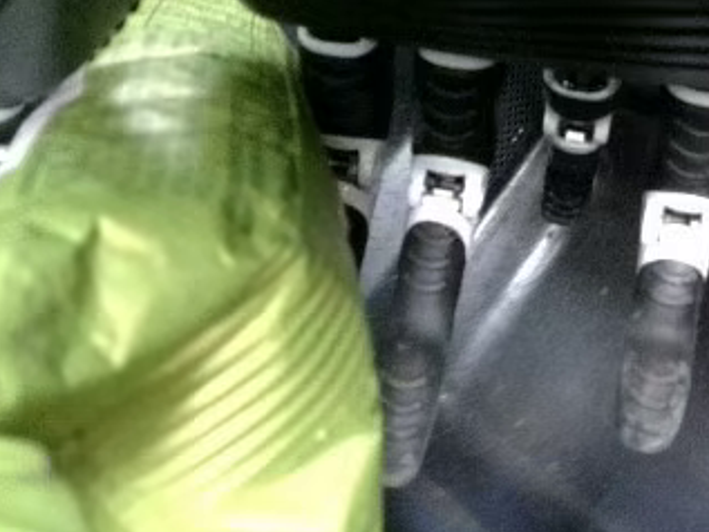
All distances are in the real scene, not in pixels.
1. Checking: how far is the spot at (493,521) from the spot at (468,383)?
About 7.4 cm
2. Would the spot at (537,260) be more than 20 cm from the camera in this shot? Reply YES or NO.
YES
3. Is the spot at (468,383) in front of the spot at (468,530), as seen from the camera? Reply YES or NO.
NO
